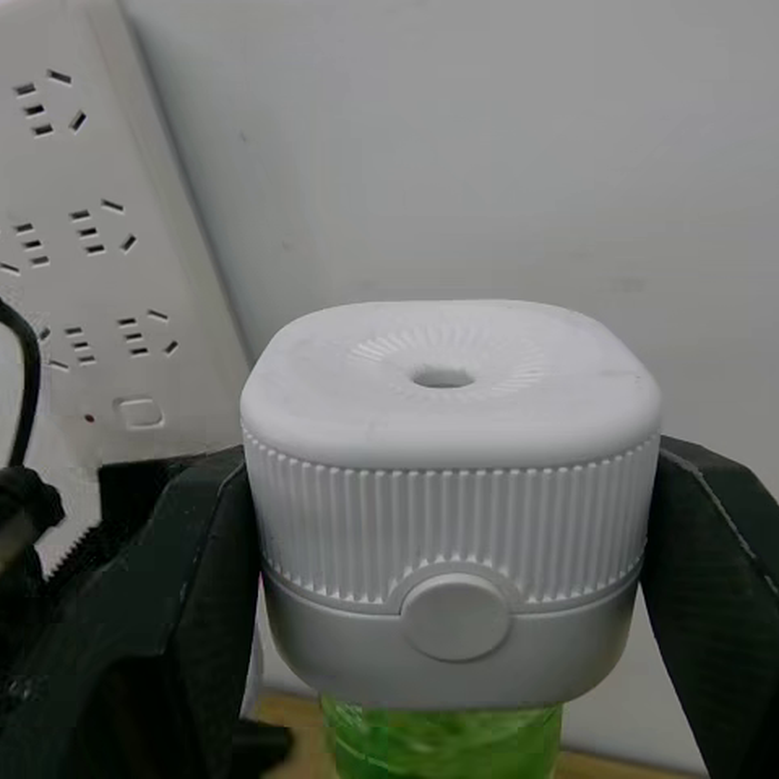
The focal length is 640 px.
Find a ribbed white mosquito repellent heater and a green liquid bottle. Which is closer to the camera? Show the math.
Ribbed white mosquito repellent heater: pixel (455, 453), depth: about 6.9 cm
Green liquid bottle: pixel (375, 742), depth: about 9.1 cm
Compare the depths: 6.9 < 9.1
Closer: ribbed white mosquito repellent heater
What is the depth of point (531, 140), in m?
0.201
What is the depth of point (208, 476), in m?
0.081
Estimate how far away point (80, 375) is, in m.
0.262
